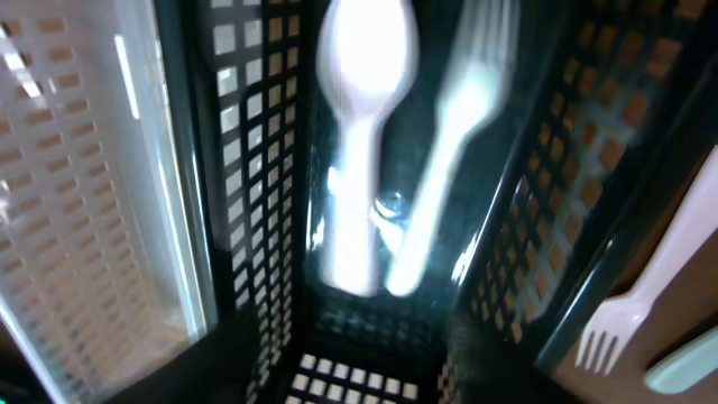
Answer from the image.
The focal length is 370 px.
Q: What planar nudge makes the fingers point straight at the black basket at (614, 57) (centimeters)?
A: Right: 7.6 cm; up: 6.5 cm.
Q: How far is the fork at (622, 313) in front of your fingers, counting only the direction they point (centimeters)?
A: 8.1 cm.
Q: The black basket at (614, 57): how far in front of the fingers, along the direction the hand points (centimeters)?
A: 4.3 cm.
Q: L/R offset to the fork at (622, 313) from the tips (centimeters)?
A: Right: 14.3 cm.
